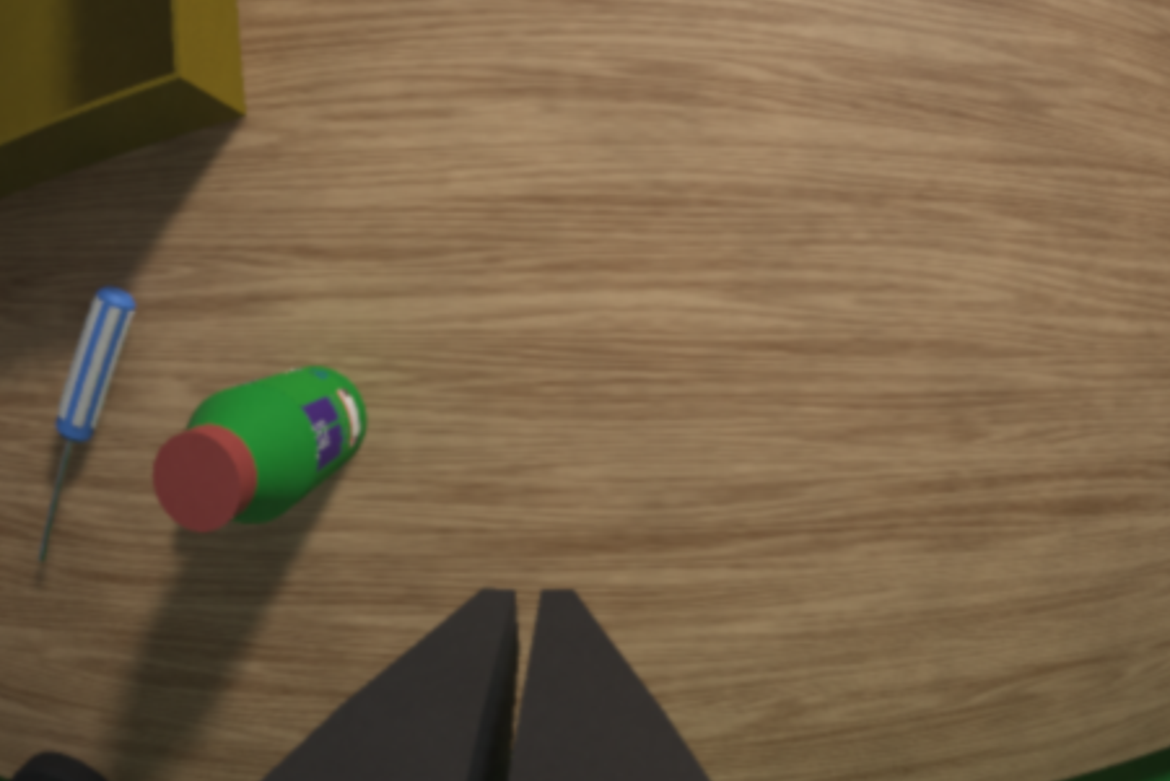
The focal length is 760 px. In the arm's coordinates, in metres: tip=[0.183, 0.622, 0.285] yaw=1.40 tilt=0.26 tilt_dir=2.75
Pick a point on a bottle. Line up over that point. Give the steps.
Bottle: at (260, 447)
Going straight down, the gripper lands at: (542, 414)
Gap right in the image ≈ -0.086 m
Gap up in the image ≈ 0.005 m (measured in the arm's xy plane; from this camera angle, the point appears below the landing spot)
Image right, in the arm's axes = (cos(yaw), sin(yaw)) = (cos(1.40), sin(1.40)) = (0.170, 0.985)
Image up, in the arm's axes = (-sin(yaw), cos(yaw)) = (-0.985, 0.170)
Move = gap right * image right + gap up * image up = -0.086 * (0.170, 0.985) + 0.005 * (-0.985, 0.170) = (-0.020, -0.084) m
Goal = tip + move = (0.183, 0.622) + (-0.020, -0.084) = (0.163, 0.538) m
Distance to move = sqrt((-0.020)^2 + (-0.084)^2) = 0.086 m
Lined up before the move (within 0.02 m)? 0.086 >= 0.02, so no
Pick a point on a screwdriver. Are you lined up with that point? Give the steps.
Screwdriver: at (89, 382)
Going straight down, the gripper lands at: (542, 414)
Gap right in the image ≈ -0.209 m
Gap up in the image ≈ 0.018 m
Image right, in the arm's axes = (cos(yaw), sin(yaw)) = (cos(1.40), sin(1.40)) = (0.170, 0.985)
Image up, in the arm's axes = (-sin(yaw), cos(yaw)) = (-0.985, 0.170)
Move = gap right * image right + gap up * image up = -0.209 * (0.170, 0.985) + 0.018 * (-0.985, 0.170) = (-0.053, -0.203) m
Goal = tip + move = (0.183, 0.622) + (-0.053, -0.203) = (0.130, 0.419) m
Distance to move = sqrt((-0.053)^2 + (-0.203)^2) = 0.210 m
Lined up (within 0.02 m)? 0.210 >= 0.02, so no
